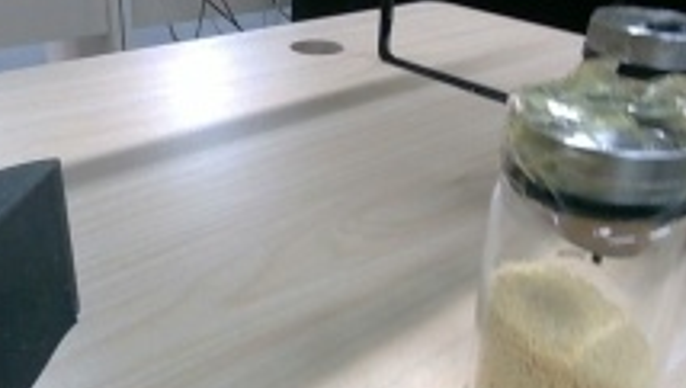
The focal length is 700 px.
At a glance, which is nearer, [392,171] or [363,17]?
[392,171]

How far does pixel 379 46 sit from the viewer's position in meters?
0.589

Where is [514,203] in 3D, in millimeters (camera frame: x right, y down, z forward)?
(48, 2, 196)

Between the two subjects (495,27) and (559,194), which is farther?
(495,27)

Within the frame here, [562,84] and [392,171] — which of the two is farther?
[392,171]

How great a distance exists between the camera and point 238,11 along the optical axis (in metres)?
1.943

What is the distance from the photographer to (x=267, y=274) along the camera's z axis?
306 mm

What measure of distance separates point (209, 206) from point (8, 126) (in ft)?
0.560

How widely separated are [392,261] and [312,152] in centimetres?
12.4

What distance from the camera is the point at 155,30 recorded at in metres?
2.025

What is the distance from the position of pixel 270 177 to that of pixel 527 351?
21.0 centimetres

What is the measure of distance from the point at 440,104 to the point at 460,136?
0.206ft

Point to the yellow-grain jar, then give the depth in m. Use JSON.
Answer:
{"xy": [581, 290], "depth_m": 0.192}

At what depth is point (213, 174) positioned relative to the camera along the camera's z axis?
0.391 m

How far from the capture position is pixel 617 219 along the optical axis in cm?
17.9

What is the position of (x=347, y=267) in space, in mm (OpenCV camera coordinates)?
(2, 32, 314)

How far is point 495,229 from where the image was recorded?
208 mm

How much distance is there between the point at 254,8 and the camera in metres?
1.974
